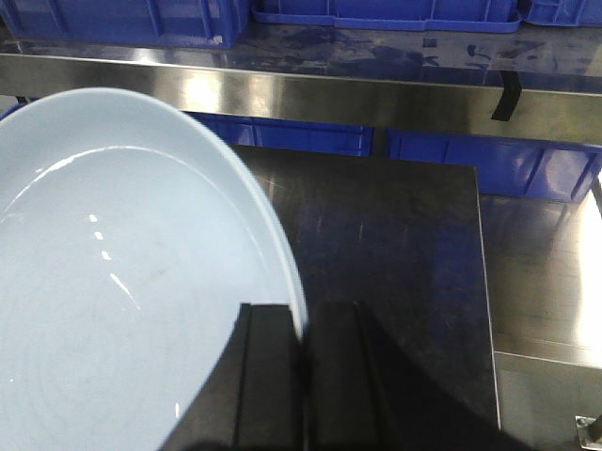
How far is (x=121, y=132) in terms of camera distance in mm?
165

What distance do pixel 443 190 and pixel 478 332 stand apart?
18.7 centimetres

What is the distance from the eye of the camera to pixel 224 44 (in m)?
0.594

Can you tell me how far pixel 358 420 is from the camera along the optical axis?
3.00 inches

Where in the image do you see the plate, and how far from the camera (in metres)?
(113, 282), 0.171 metres

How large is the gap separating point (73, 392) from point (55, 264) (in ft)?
0.154

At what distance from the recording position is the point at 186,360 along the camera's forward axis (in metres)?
0.156

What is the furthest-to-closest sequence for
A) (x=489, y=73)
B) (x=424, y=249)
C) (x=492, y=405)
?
1. (x=489, y=73)
2. (x=424, y=249)
3. (x=492, y=405)

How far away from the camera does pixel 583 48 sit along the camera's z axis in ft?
1.890

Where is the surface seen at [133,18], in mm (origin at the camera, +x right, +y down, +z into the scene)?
(-207, -237, 581)

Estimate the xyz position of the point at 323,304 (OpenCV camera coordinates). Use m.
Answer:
(0.005, 0.022, 0.108)

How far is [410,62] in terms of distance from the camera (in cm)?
54.8

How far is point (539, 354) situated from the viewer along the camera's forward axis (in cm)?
80.2

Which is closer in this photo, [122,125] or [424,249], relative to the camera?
[122,125]

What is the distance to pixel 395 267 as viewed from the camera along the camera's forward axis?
447 millimetres

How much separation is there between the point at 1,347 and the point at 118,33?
52.4 centimetres

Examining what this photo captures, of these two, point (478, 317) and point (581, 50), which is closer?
point (478, 317)

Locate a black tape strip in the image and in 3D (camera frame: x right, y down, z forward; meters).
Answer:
(506, 94), at (0.214, -0.119, 0.486)

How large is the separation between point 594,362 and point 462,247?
0.509 m
